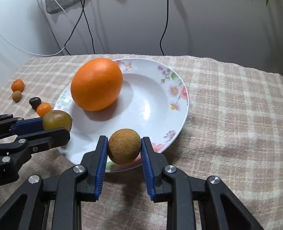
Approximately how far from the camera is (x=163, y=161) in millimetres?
93

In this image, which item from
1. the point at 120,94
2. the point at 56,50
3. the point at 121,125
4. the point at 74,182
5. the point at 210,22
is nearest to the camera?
the point at 74,182

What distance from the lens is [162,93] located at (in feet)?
0.64

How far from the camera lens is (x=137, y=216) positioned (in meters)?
0.12

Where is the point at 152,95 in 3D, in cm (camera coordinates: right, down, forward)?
(1.5, -2.6, 20.5)

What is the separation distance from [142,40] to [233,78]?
0.31m

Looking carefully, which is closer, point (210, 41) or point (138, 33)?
point (210, 41)

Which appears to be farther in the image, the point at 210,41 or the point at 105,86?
the point at 210,41

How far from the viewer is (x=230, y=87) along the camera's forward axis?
0.685ft

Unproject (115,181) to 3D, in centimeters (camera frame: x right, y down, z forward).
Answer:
(-2.6, 7.2, 14.8)

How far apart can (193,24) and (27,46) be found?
1.913ft

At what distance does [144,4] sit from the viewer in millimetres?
327

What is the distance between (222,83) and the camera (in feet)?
0.71

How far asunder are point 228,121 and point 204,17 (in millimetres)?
295

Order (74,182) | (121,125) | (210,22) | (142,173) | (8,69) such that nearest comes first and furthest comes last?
(74,182)
(142,173)
(121,125)
(210,22)
(8,69)

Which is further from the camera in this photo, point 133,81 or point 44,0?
point 44,0

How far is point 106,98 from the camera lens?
0.18 metres

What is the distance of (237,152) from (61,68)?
38.2cm

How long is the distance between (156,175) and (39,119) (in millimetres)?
138

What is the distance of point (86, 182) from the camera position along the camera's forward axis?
0.07 m

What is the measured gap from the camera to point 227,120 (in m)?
0.18

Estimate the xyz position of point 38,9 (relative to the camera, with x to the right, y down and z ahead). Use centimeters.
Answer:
(-39.9, -42.3, 37.3)

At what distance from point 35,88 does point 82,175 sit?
1.044ft
